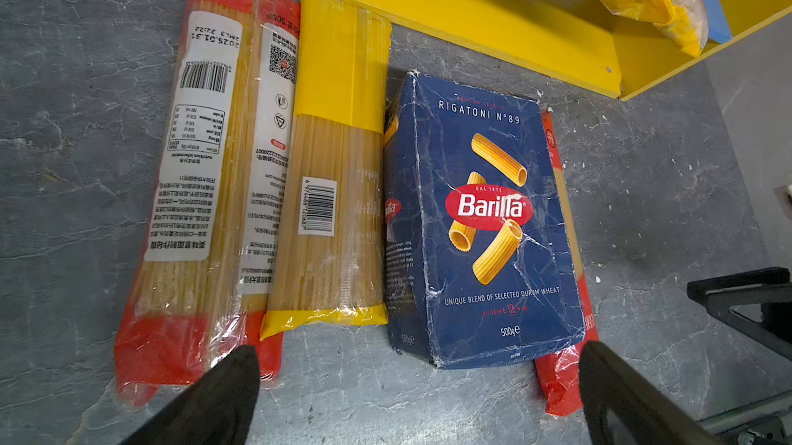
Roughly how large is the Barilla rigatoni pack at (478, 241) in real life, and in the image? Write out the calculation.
Real span ≈ 20.1 cm
Edge pixels: (466, 86), (489, 365)
Span in pixels = √((489 − 466)² + (365 − 86)²) = 280 px
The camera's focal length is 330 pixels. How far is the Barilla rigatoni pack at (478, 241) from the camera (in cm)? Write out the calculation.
Distance from the camera = focal length × real span ÷ span in pixels = 330 × 20.1 ÷ 280 = 23.7 cm
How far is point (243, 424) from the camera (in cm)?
8.7
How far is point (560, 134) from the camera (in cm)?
42.5
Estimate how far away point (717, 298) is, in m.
0.260
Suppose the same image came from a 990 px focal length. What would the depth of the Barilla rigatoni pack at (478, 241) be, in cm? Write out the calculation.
Distance from the camera = focal length × real span ÷ span in pixels = 990 × 20.1 ÷ 280 = 71.1 cm
